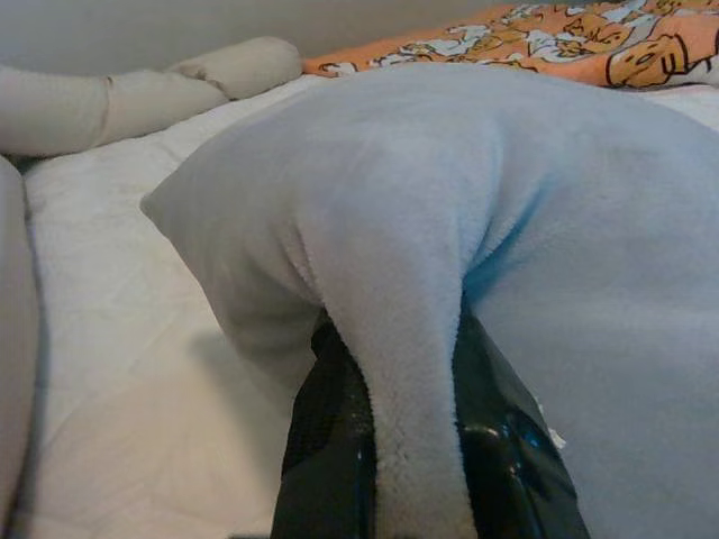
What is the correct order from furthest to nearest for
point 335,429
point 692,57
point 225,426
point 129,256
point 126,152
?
1. point 126,152
2. point 692,57
3. point 129,256
4. point 225,426
5. point 335,429

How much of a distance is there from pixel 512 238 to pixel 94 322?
470mm

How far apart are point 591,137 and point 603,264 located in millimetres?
37

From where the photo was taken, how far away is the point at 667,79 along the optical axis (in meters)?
0.74

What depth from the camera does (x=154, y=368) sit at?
0.40 meters

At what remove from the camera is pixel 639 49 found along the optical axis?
2.447 feet

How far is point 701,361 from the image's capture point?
92 millimetres

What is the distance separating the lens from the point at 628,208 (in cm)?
10.9

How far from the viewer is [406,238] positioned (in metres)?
0.07

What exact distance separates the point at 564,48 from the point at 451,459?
1043 mm

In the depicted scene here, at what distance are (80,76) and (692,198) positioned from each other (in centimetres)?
112.5

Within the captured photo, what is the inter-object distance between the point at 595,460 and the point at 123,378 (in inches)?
15.75

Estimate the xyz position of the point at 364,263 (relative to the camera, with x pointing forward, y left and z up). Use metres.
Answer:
(0.067, 0.000, 0.001)

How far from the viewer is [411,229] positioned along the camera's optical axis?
0.225 feet

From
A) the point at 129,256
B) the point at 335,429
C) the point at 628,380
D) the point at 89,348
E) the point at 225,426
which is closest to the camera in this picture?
the point at 335,429

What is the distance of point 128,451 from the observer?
1.098ft

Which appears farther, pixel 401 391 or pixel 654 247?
pixel 654 247

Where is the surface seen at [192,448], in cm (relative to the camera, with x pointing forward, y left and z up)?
(32.9, 12.3, -12.6)

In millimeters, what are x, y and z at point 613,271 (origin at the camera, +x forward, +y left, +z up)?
(103, -56, 0)

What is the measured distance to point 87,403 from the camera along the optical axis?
37.6 centimetres

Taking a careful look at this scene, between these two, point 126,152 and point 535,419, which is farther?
point 126,152

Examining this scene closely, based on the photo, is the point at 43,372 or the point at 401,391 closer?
the point at 401,391

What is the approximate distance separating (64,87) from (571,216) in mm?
1055
